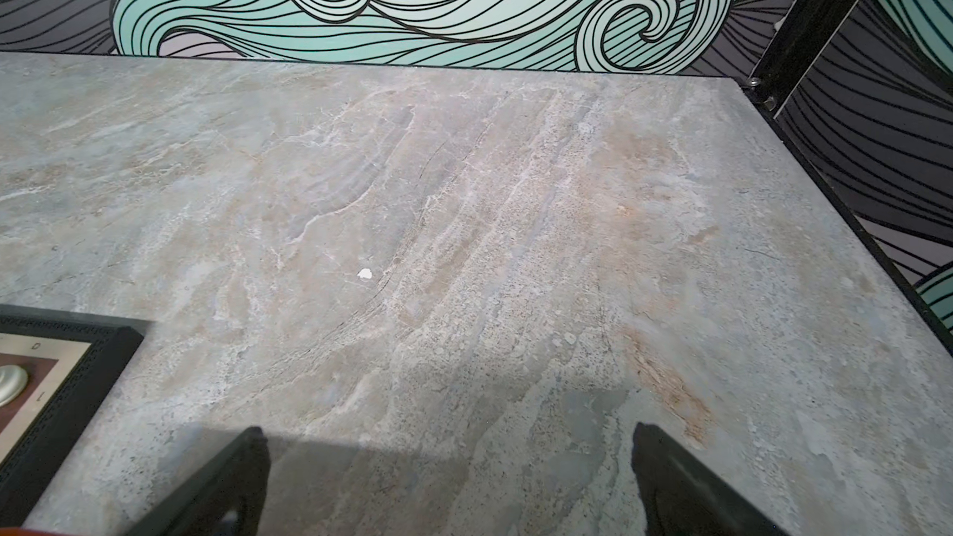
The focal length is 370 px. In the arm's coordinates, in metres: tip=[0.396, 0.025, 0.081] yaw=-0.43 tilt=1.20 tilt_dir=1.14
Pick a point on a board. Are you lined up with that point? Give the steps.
Board: at (12, 441)
Going straight down, the gripper lands at: (441, 501)
Gap right in the image ~ -0.180 m
Gap up in the image ~ 0.019 m
Image right, in the arm's axes = (cos(yaw), sin(yaw)) = (cos(-0.43), sin(-0.43)) = (0.909, -0.417)
Image up, in the arm's axes = (-sin(yaw), cos(yaw)) = (0.417, 0.909)
Move = gap right * image right + gap up * image up = -0.180 * (0.909, -0.417) + 0.019 * (0.417, 0.909) = (-0.156, 0.092) m
New position = tip + move = (0.396, 0.025) + (-0.156, 0.092) = (0.240, 0.117) m
Length of the move = sqrt((-0.156)**2 + 0.092**2) = 0.181 m
Lined up (within 0.02 m)? 0.181 >= 0.02, so no
